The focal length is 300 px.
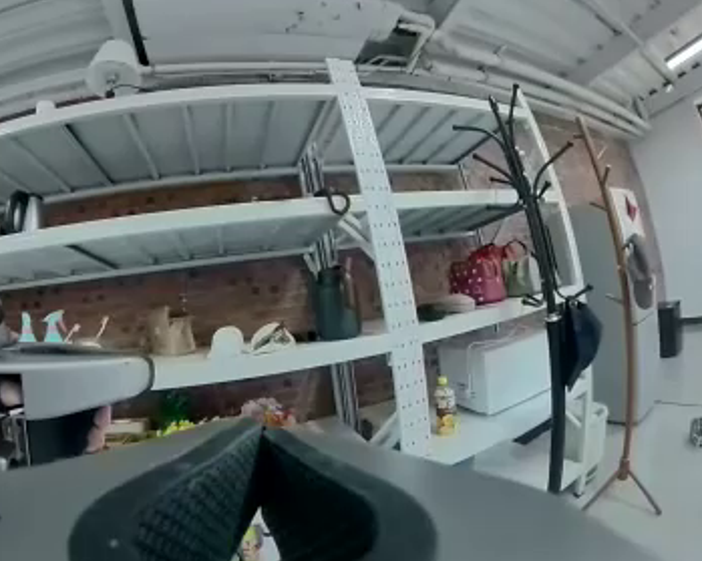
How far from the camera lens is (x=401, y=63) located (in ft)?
6.021

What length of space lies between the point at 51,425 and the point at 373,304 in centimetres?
151.0

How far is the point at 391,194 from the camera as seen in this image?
960mm

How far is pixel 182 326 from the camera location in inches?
35.95

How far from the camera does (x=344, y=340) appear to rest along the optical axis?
857mm

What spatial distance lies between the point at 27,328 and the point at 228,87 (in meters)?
0.986

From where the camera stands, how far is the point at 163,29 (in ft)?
3.281

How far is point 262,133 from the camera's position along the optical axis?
1.106 meters

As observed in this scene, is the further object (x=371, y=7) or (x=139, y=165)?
(x=371, y=7)

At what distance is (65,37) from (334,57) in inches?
63.92

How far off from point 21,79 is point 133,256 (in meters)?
1.700

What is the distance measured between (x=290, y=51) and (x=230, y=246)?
3.948ft

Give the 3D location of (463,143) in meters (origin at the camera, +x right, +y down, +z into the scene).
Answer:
(0.635, -0.729, 1.592)

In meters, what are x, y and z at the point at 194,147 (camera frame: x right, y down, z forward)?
(-0.611, -0.548, 1.048)

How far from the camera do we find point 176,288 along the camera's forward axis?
1.240 meters

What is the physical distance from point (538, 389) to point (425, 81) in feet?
6.279

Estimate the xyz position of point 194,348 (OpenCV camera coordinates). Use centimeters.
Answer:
(-53.6, 24.5, 94.1)

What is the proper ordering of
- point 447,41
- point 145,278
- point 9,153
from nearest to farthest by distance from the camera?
1. point 9,153
2. point 145,278
3. point 447,41

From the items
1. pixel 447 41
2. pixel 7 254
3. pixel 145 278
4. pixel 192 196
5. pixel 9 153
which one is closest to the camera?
pixel 7 254

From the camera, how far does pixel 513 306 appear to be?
1.102 m

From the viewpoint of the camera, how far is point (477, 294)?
4.071 feet

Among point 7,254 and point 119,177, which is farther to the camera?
point 119,177
